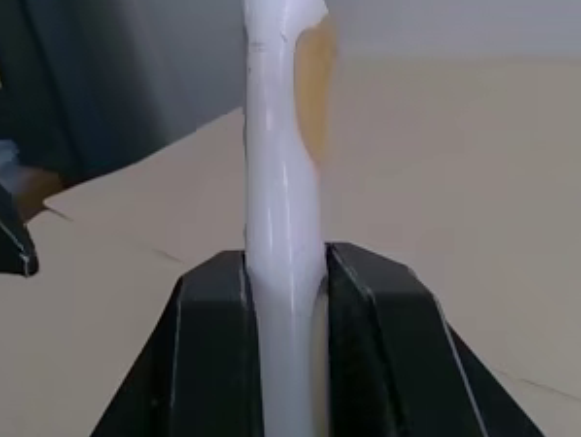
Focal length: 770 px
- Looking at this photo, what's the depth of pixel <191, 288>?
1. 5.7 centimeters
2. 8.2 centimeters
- 2.
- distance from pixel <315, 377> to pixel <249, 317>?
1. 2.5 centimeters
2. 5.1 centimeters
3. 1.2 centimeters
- 3.
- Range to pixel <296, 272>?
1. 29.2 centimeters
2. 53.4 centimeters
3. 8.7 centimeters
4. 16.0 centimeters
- 3.
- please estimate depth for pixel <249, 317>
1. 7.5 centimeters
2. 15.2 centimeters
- 1.
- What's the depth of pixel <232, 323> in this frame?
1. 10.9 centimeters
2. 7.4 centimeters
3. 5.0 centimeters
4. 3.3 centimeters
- 2.
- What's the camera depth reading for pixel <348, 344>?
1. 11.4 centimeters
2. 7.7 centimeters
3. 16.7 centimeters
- 2.
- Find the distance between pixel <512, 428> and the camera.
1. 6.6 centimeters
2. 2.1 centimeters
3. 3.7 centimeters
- 1.
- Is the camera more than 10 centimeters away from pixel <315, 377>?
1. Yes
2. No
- 2.
